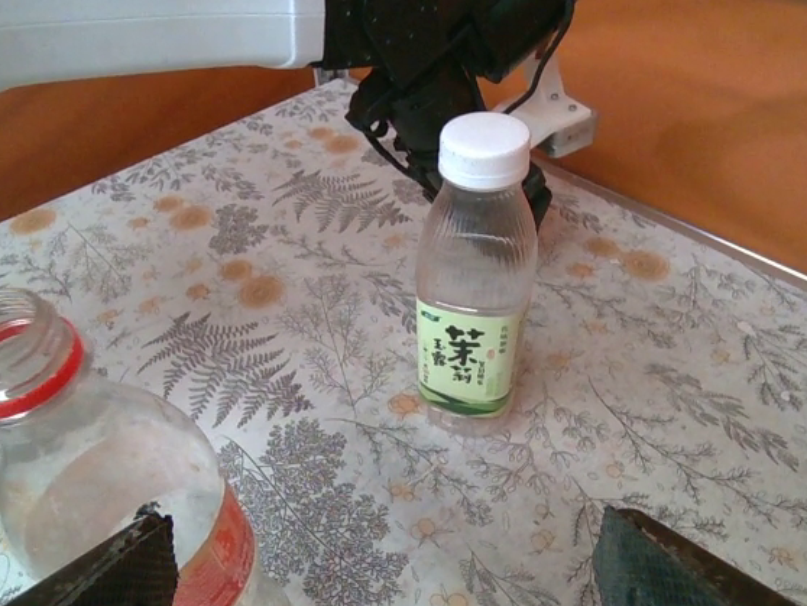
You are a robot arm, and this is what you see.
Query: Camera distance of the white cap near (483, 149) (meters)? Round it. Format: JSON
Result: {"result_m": 0.24}
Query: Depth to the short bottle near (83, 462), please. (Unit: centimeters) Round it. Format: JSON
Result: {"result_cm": 14}
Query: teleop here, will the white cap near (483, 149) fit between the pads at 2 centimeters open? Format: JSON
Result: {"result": false}
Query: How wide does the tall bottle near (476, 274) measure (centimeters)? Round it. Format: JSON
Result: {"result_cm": 6}
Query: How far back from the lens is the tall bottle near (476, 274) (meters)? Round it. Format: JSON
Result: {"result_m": 0.28}
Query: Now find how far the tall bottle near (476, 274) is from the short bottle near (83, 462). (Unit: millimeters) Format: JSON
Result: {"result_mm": 194}
